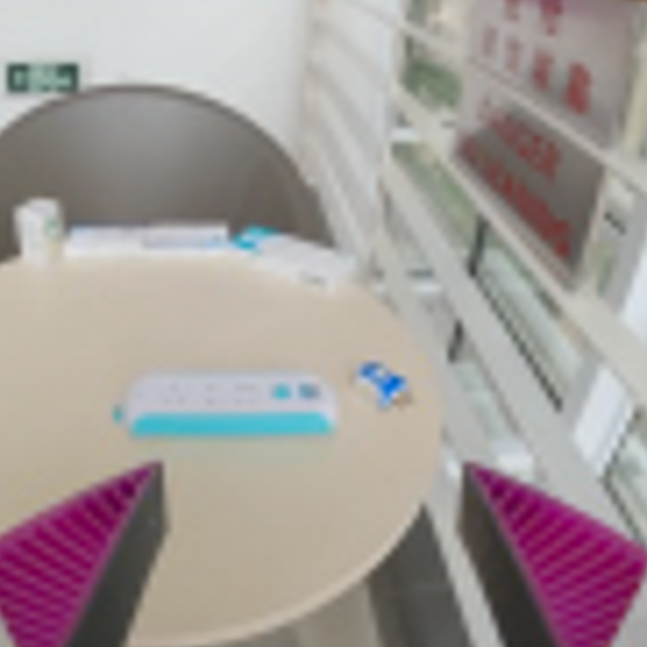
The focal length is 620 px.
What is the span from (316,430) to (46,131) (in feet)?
3.51

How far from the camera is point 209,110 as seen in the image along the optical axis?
4.436ft

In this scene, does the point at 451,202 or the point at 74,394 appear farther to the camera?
the point at 451,202

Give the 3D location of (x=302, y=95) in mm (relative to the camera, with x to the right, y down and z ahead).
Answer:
(-90, -946, 2482)

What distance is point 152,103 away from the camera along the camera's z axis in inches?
52.25

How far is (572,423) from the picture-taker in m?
1.92

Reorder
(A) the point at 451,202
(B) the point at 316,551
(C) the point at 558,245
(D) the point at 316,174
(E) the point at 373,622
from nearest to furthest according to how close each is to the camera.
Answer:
(B) the point at 316,551
(C) the point at 558,245
(E) the point at 373,622
(D) the point at 316,174
(A) the point at 451,202

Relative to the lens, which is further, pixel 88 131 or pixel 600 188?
pixel 88 131

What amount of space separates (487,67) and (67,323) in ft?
2.09

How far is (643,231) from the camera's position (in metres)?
1.51

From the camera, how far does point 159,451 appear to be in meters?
0.53

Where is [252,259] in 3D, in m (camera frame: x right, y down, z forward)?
(-0.092, -0.082, 0.797)

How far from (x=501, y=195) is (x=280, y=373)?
0.39 metres

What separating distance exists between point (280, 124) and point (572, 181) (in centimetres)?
211.1

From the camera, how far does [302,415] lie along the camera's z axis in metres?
0.55

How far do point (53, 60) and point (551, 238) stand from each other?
7.508 feet

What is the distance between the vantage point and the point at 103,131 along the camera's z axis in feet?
4.30

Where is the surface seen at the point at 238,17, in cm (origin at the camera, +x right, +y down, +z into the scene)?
(-34.4, -120.8, 225.3)

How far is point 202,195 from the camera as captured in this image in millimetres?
1383

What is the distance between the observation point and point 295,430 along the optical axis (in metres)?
0.55

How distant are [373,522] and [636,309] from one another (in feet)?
4.79

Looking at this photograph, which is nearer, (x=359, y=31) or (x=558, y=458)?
(x=558, y=458)

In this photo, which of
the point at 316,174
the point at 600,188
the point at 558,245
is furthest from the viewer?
the point at 316,174
